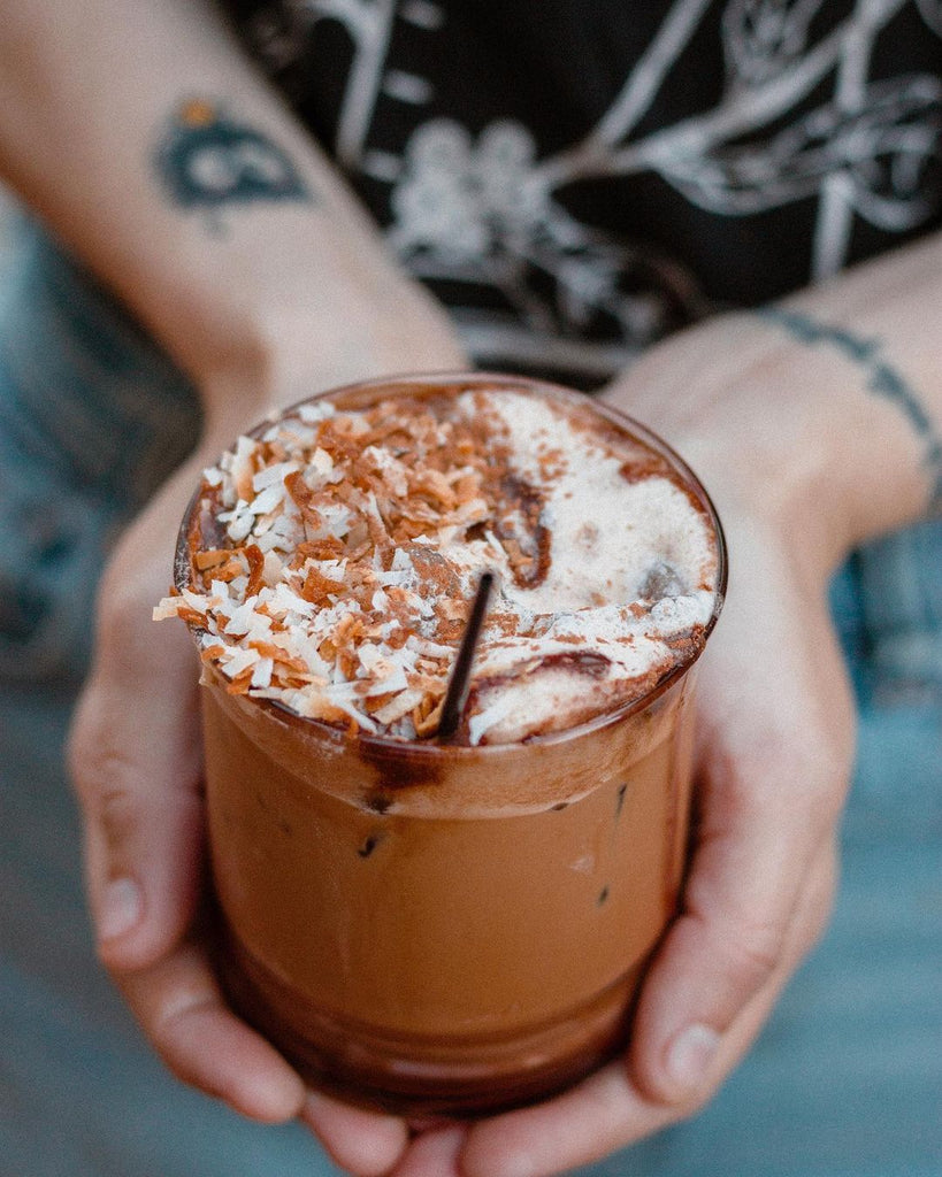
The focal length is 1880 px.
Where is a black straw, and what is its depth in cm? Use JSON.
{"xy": [464, 662], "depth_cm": 25.9}
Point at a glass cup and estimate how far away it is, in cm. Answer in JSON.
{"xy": [446, 875], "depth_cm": 28.8}
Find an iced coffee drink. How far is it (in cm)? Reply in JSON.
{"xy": [362, 776], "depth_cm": 27.3}
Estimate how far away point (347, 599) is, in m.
0.281
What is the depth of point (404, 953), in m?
0.299
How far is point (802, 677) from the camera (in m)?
0.358
